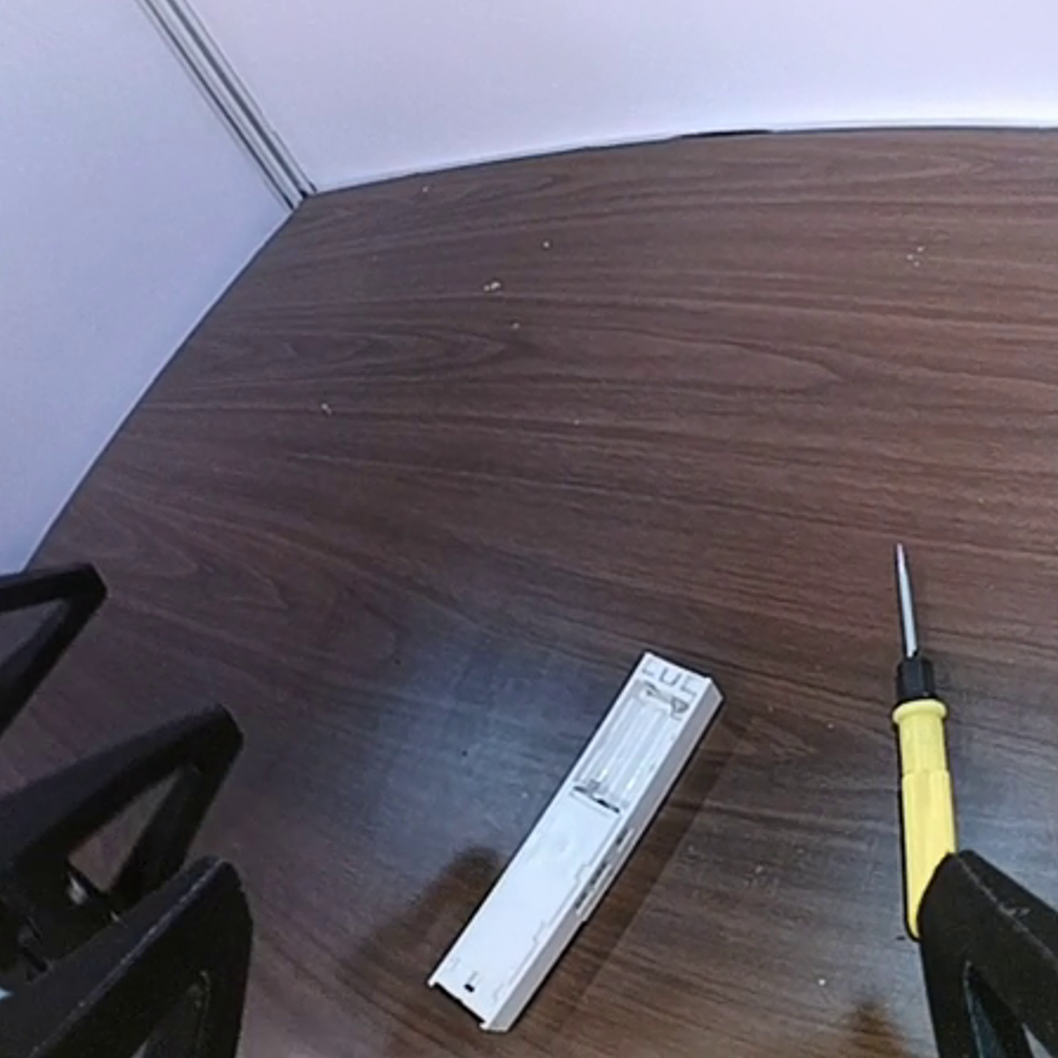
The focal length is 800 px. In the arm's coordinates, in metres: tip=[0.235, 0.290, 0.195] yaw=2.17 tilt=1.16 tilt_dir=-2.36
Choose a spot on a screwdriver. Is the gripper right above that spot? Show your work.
Screwdriver: at (926, 811)
Going straight down, the gripper lands at: (807, 989)
Offset right in the image ≈ 0.049 m
Offset up in the image ≈ 0.050 m
Image right, in the arm's axes = (cos(yaw), sin(yaw)) = (cos(2.17), sin(2.17)) = (-0.564, 0.826)
Image up, in the arm's axes = (-sin(yaw), cos(yaw)) = (-0.826, -0.564)
Move = offset right * image right + offset up * image up = 0.049 * (-0.564, 0.826) + 0.050 * (-0.826, -0.564) = (-0.069, 0.012) m
New position = tip + move = (0.235, 0.290) + (-0.069, 0.012) = (0.166, 0.302) m
Distance to move = sqrt((-0.069)^2 + 0.012^2) = 0.070 m
Lined up (within 0.02 m)? 0.070 >= 0.02, so no
